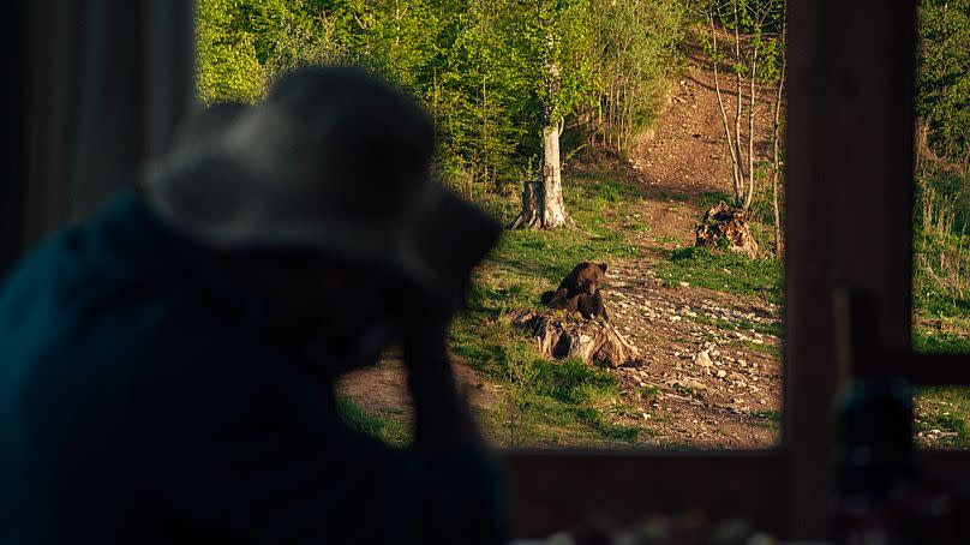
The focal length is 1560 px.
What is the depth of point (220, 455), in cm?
223.1
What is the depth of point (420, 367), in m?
2.341
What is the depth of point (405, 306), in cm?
233.7
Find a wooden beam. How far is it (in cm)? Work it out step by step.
Position in the image: (644, 486)
Edge pixels: (512, 489), (788, 486)
Size in pixels = √((788 − 512)² + (489 − 486)²) = 276 px
Actual size ≈ 45.0 cm
Depth = focal length × actual size / size in pixels = 1560 × 45.0 / 276 = 254.3 cm
